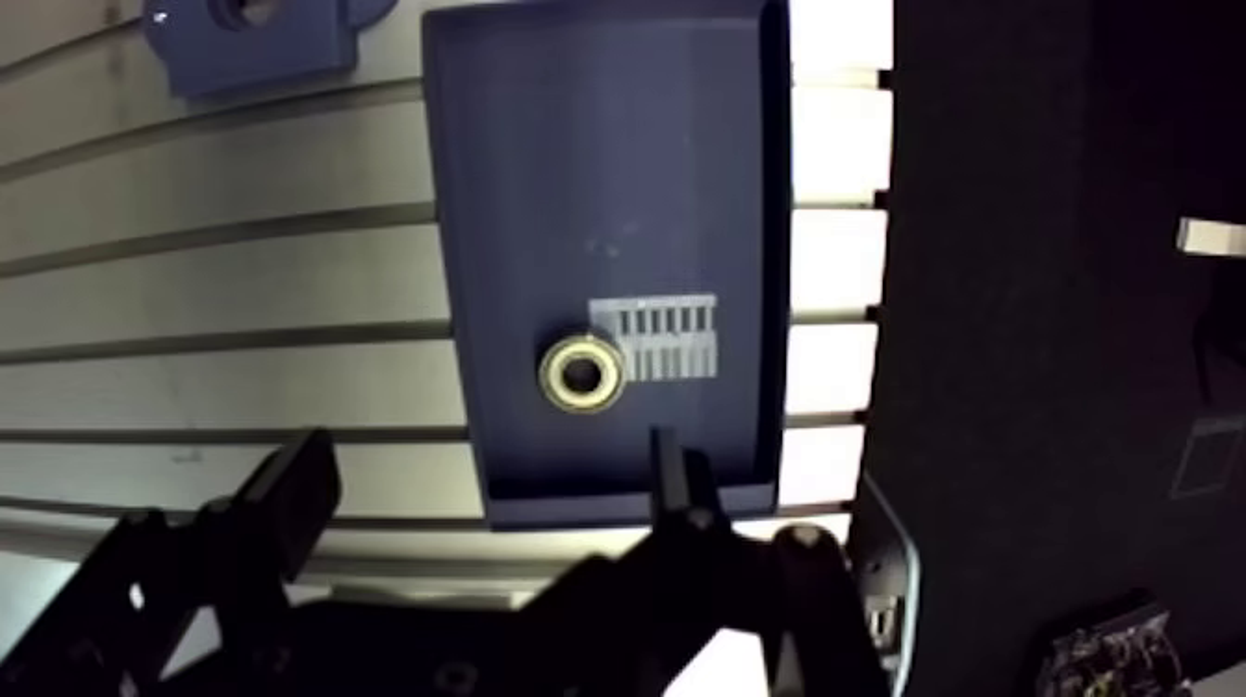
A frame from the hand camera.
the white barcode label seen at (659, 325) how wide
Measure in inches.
1.6in.
